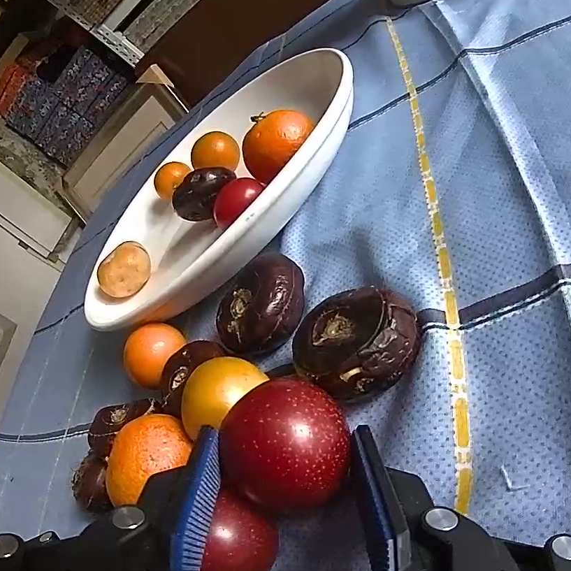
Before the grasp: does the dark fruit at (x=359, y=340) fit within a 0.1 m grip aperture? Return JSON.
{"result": true}
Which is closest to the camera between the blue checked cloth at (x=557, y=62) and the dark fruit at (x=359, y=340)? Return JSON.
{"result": "dark fruit"}
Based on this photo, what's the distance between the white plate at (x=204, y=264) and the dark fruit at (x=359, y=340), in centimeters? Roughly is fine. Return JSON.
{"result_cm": 9}
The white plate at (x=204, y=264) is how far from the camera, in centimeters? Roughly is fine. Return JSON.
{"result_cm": 19}
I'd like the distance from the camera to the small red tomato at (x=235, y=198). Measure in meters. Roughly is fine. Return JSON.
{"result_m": 0.22}
